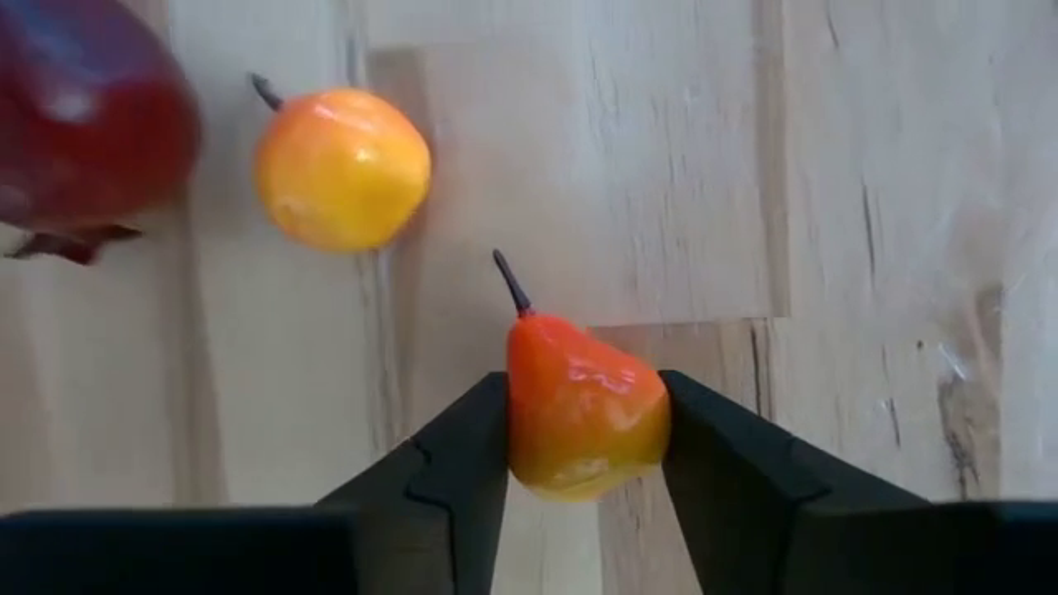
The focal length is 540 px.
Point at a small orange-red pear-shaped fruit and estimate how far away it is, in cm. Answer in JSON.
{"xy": [582, 405], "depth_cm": 8.9}
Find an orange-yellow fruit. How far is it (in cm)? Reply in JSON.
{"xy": [341, 166], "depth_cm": 9.2}
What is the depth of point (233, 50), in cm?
11.7
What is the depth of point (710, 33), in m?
0.111
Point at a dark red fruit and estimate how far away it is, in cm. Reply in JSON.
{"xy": [83, 108], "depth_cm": 8.5}
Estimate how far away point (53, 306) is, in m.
0.125
